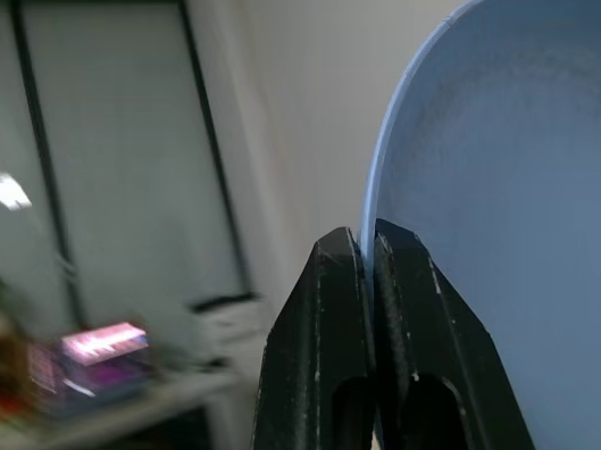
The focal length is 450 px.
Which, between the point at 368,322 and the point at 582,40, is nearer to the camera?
the point at 368,322

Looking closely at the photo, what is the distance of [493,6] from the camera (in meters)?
0.116

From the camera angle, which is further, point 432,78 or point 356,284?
point 432,78

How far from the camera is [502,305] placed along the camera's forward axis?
122mm

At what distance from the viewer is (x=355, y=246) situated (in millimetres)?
83

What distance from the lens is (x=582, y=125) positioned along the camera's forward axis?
0.488 ft

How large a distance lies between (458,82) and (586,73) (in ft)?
0.201

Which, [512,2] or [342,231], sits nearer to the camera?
[342,231]

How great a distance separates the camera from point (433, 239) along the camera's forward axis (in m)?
0.118

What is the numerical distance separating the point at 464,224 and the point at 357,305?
0.068 metres

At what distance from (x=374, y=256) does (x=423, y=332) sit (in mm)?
20

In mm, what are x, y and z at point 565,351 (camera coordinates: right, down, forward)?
(75, 36, 124)

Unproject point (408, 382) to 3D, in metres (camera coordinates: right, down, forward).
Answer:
(0.015, 0.021, 0.061)

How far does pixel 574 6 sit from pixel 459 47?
0.047 m

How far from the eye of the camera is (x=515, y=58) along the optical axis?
0.133m

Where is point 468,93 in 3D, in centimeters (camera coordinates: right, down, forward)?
(4.8, -3.8, 12.5)

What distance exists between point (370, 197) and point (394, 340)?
0.104 ft

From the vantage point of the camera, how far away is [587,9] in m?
0.132

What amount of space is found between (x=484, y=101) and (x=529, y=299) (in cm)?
5.9

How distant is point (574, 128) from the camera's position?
147 millimetres

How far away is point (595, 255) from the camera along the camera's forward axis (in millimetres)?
139
